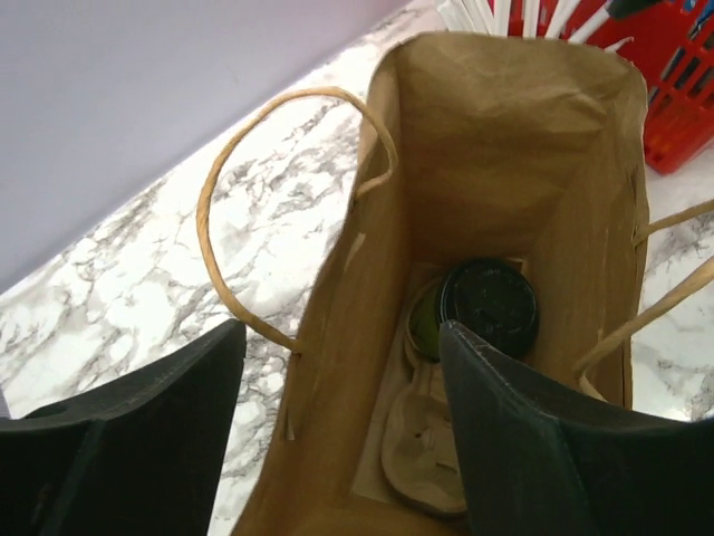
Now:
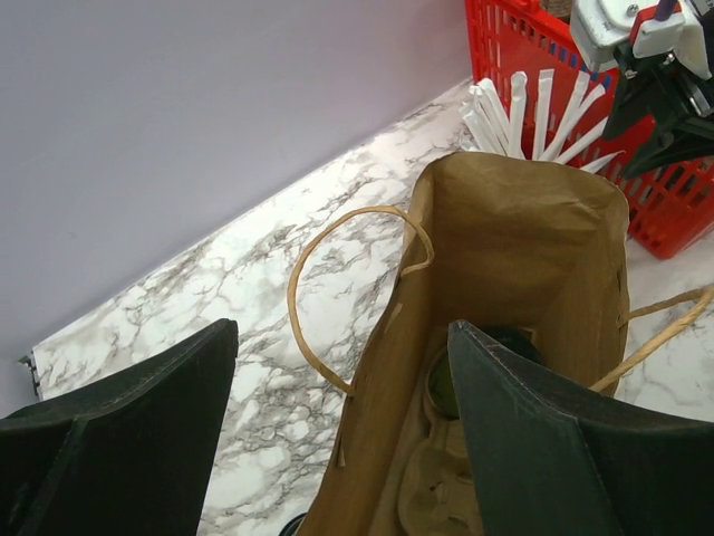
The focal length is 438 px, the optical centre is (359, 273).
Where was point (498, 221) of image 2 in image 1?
[479, 128]
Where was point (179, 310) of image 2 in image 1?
[134, 262]
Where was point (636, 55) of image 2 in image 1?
out of view
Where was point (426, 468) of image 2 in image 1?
[410, 415]
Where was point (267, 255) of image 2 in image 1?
[227, 194]
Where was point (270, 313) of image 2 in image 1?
[234, 258]
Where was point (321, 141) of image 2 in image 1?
[279, 60]
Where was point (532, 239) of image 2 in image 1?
[522, 148]
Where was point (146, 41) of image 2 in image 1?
out of view
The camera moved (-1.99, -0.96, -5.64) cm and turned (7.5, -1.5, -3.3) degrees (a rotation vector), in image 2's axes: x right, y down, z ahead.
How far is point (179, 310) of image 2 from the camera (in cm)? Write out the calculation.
Match in image 1: (134, 262)
Lens distortion: small
With the camera's turn undone = (134, 262) rotated by (-7.5, 1.5, 3.3) degrees = (147, 307)
Shift in x = 147 − 179 = -32 px
Pixels from centre = 147 − 359 = -212 px
Depth = (focal length × move right − pixels from centre × move ahead) ÷ shift = (438 × (-1.99) − (-212) × (-5.64)) ÷ (-32) = (-871.62 − 1195.68) ÷ (-32) = -2067.3 ÷ (-32) = 64.6 cm
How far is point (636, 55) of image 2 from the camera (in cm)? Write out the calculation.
Match in image 1: out of view, so can't triangulate
Depth ≈ 23.9 cm
